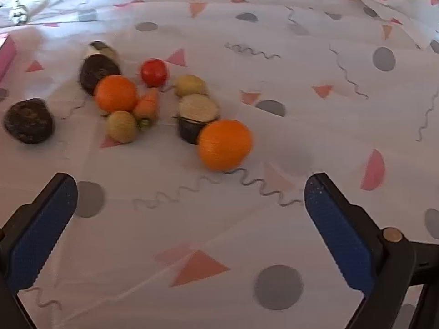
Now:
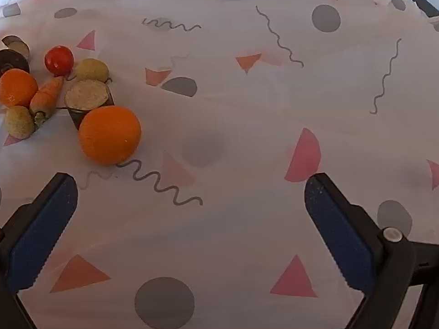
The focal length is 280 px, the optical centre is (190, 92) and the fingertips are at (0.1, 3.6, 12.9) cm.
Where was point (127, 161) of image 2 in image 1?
[234, 169]
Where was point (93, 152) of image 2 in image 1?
[214, 159]
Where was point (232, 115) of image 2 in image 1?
[318, 135]
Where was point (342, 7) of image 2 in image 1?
[396, 50]
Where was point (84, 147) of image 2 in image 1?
[203, 154]
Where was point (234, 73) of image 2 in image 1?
[314, 100]
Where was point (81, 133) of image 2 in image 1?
[204, 141]
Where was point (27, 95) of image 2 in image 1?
[131, 101]
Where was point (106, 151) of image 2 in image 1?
[226, 158]
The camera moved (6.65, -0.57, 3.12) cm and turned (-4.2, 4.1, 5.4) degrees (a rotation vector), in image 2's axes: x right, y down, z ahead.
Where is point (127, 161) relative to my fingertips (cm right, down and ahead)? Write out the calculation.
In image 1: (234, 169)
Lens distortion: small
With the camera's turn undone = (234, 169) rotated by (4.2, -4.1, -5.4) degrees = (219, 143)
Parallax in x = 219 − 127 = 92 px
Pixels from centre = 219 − 190 = 29 px
Depth = (focal length × move right − pixels from centre × move ahead) / parallax = (280 × 6.65 − 29 × 3.12) / 92 = (1862 − 90.48) / 92 = 1771.52 / 92 = 19.3 cm
Right of the camera ≈ -4.5 cm
Down from the camera ≈ 5.0 cm
Offset = (right, down, depth) − fingertips = (-4.5, 5.0, 19.3) − (0.1, 3.6, 12.9) = (-4.6, 1.4, 6.4) cm
If I closed now, would that point be between the fingertips? no
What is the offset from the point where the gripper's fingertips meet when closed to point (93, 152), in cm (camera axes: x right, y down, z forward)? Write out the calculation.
In image 1: (214, 159)
Lens distortion: small
With the camera's turn undone = (214, 159) rotated by (4.2, -4.1, -5.4) degrees = (199, 136)
Parallax in x = 199 − 93 = 106 px
Pixels from centre = 199 − 190 = 9 px
Depth = (focal length × move right − pixels from centre × move ahead) / parallax = (280 × 6.65 − 9 × 3.12) / 106 = (1862 − 28.08) / 106 = 1833.92 / 106 = 17.3 cm
Right of the camera ≈ -6.4 cm
Down from the camera ≈ 4.0 cm
Offset = (right, down, depth) − fingertips = (-6.4, 4.0, 17.3) − (0.1, 3.6, 12.9) = (-6.5, 0.4, 4.4) cm
If I closed now, would that point be between the fingertips? no
